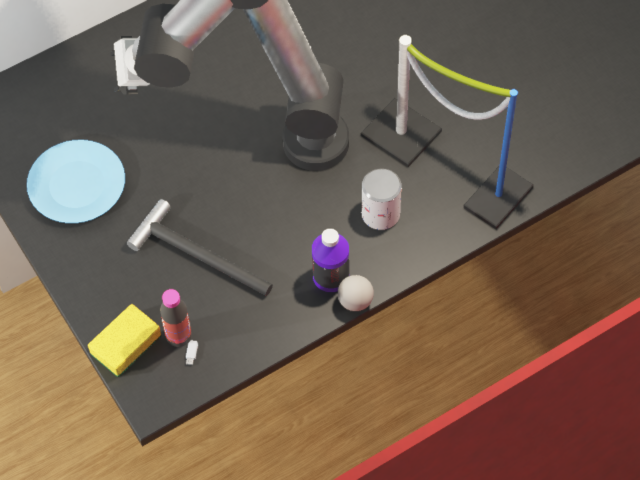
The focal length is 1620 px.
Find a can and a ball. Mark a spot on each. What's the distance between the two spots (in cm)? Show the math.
Can: at (381, 199), depth ≈ 301.6 cm
Ball: at (355, 293), depth ≈ 297.1 cm
Gap across the image ≈ 18.0 cm
Depth gap = 301.6 − 297.1 = 4.5 cm
Straight-line distance = √(gap across the image² + depth gap²) = √(18.0² + 4.5²) = 18.6 cm
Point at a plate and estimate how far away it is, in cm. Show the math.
Pixel: (75, 181)
Opposite edges: (33, 202), (118, 160)
Span in the image = √((118 − 33)² + (202 − 160)²) = 95 px
Actual span ≈ 18.5 cm
Distance = focal length × actual span ÷ span in the image = 1620 × 18.5 ÷ 95 = 315.5 cm
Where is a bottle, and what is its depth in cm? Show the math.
Pixel: (330, 260)
Opposite edges: (312, 260), (348, 260)
Span in the image = 348 − 312 = 36 px
Actual span ≈ 6.6 cm
Distance = focal length × actual span ÷ span in the image = 1620 × 6.6 ÷ 36 = 297.0 cm
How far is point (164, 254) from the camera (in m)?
3.09
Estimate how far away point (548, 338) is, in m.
3.88
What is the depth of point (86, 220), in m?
3.11
